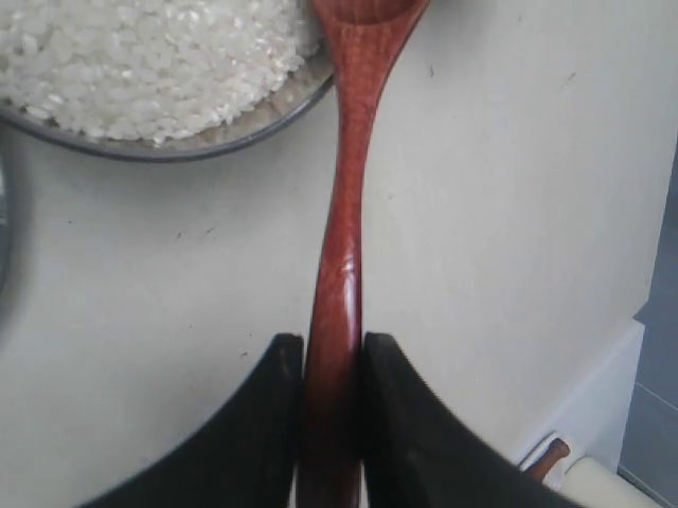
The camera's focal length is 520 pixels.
How far does pixel (637, 158) lie from the point of view of this shot (metres)? Answer in a sentence.
Its depth is about 0.494 m.

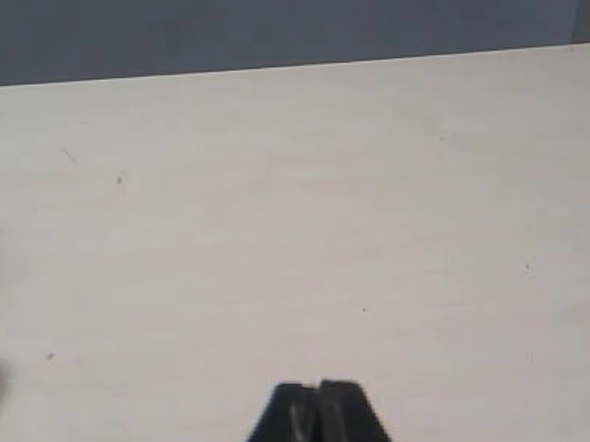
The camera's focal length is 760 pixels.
How far does pixel (452, 97) lie from the point of view of this shot (metres)? Answer in a sentence.
Its depth is about 0.607 m.

